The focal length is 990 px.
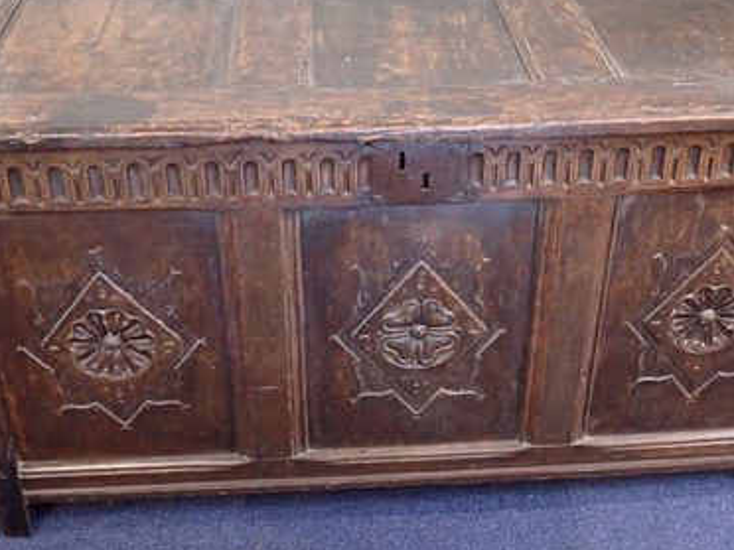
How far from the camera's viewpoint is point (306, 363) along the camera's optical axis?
1.55m

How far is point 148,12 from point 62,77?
0.87 feet

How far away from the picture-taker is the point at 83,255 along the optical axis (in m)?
1.41

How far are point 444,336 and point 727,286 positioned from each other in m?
0.44

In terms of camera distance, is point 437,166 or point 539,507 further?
point 539,507

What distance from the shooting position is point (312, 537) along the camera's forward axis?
1.70 meters

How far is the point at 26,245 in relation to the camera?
4.58 feet

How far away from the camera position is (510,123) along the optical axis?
128 centimetres

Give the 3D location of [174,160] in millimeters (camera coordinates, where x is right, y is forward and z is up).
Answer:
(-252, 1311, 151)

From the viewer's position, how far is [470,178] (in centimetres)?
134

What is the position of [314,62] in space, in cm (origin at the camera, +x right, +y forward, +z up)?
(-8, 145, 31)

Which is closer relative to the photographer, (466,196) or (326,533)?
(466,196)

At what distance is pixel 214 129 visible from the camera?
1274 millimetres

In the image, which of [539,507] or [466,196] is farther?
[539,507]

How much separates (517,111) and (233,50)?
0.45 metres

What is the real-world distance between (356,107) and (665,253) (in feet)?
1.71

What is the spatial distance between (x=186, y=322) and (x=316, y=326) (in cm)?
19

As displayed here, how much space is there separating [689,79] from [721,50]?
13cm

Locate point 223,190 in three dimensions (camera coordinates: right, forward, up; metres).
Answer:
(-0.19, 1.34, 0.12)

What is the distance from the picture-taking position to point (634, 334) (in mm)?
1547

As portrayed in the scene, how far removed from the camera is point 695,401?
1.64m
